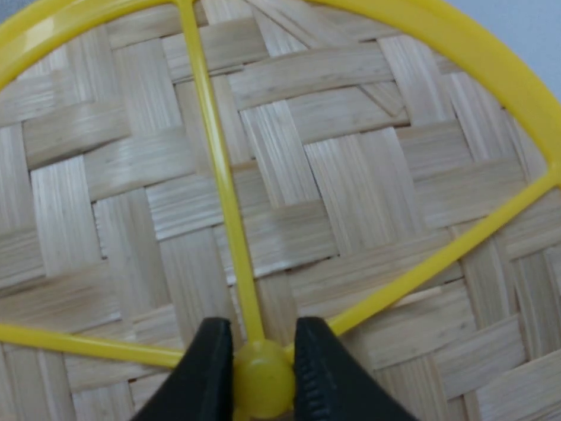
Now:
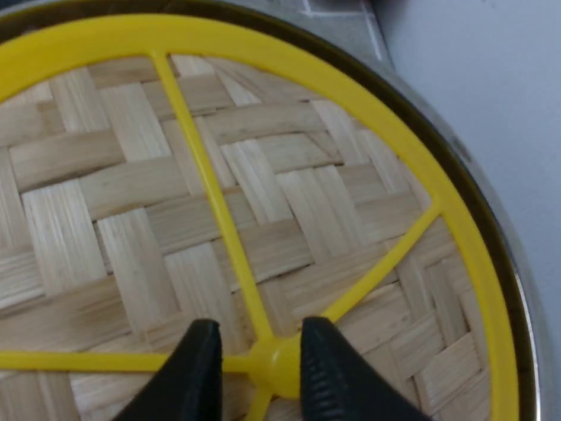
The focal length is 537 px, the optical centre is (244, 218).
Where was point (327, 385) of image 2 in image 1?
on the gripper
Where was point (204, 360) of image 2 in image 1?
on the gripper
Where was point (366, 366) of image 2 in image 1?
on the gripper
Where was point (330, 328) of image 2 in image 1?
on the gripper
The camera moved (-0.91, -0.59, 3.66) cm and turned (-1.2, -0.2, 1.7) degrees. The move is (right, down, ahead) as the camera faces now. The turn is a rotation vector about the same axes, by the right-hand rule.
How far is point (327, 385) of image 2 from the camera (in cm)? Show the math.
In image 1: it moves with the camera, so can't triangulate
Depth ≈ 9.3 cm
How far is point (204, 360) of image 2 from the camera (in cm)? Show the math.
In image 1: it moves with the camera, so can't triangulate
Depth ≈ 9.6 cm
